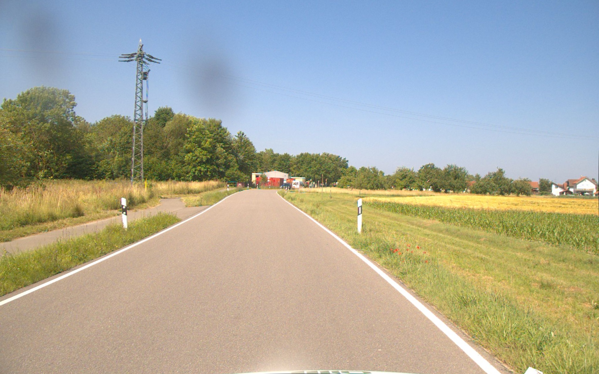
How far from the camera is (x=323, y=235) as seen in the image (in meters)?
15.8

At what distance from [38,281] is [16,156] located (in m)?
17.7

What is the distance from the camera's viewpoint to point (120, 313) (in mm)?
6097

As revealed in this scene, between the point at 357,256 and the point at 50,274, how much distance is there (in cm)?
596

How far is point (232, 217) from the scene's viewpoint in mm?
23644

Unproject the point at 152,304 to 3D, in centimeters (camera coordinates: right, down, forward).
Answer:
(-195, 148, 645)

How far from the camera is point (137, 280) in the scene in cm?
812

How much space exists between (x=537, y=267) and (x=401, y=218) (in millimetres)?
21649

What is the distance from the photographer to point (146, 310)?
20.1ft

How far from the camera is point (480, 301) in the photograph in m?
6.04

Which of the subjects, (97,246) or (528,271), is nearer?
(97,246)

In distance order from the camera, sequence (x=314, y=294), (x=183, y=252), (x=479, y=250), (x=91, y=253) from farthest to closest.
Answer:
1. (x=479, y=250)
2. (x=183, y=252)
3. (x=91, y=253)
4. (x=314, y=294)

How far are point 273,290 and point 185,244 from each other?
600 cm

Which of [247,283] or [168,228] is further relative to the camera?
[168,228]

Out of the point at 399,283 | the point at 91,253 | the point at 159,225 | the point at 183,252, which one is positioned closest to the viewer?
the point at 399,283

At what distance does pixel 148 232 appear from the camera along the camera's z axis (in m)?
15.2

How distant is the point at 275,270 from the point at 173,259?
2496 mm

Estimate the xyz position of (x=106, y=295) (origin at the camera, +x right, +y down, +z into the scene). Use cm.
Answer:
(-277, 149, 704)

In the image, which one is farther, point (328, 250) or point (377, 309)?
point (328, 250)

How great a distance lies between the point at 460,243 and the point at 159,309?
16534mm

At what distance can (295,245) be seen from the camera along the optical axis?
12.9 metres

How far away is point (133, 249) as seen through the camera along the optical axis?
11856mm

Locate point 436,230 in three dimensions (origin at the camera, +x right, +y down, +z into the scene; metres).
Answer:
(7.13, 2.40, 27.11)
